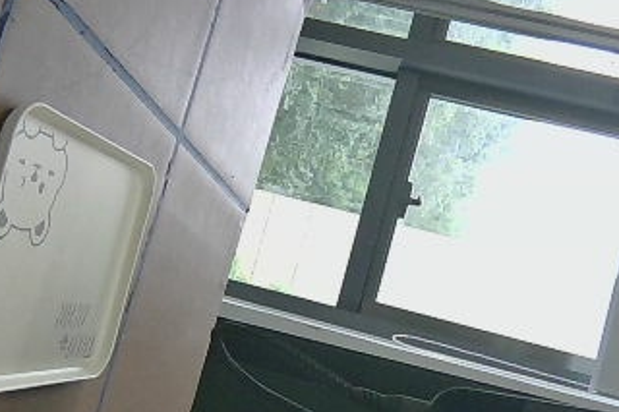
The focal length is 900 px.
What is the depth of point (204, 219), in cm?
117.1
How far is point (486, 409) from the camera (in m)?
0.363
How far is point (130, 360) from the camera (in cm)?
102.6
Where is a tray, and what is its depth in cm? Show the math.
Position in the image: (64, 215)
Edge pixels: (17, 387), (86, 130)
Size in pixels = √((86 − 17)² + (387 − 130)²) = 266 px
Physical size ≈ 22.2 cm
Depth = focal length × physical size / size in pixels = 900 × 22.2 / 266 = 75.1 cm
